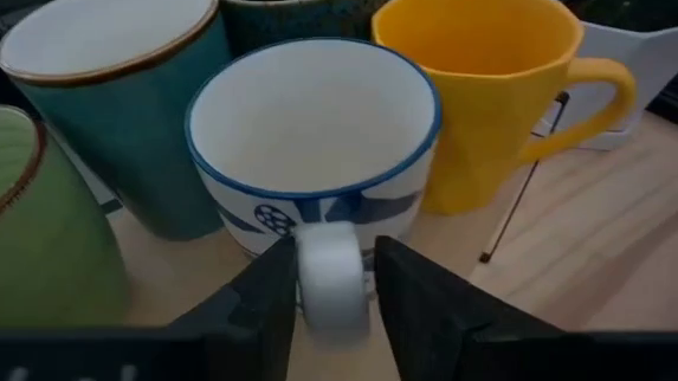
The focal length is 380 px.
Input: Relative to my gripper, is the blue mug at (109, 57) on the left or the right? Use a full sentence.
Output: The side of the gripper that the blue mug at (109, 57) is on is the left.
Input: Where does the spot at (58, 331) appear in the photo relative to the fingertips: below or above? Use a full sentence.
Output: In the photo, the spot at (58, 331) is below the fingertips.
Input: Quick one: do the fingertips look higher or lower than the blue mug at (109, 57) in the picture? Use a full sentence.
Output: In the picture, the fingertips appear lower than the blue mug at (109, 57).
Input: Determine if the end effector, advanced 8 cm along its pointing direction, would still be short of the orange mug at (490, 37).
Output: Yes.
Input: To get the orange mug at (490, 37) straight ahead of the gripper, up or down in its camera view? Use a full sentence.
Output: In my own camera frame, to point at the orange mug at (490, 37) I have to go up.
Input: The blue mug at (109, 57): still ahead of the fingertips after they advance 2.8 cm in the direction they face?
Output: Yes.
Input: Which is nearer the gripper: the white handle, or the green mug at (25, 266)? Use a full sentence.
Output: Between the white handle and the green mug at (25, 266), the closer to the fingers is the white handle.
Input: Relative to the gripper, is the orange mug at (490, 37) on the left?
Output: No.
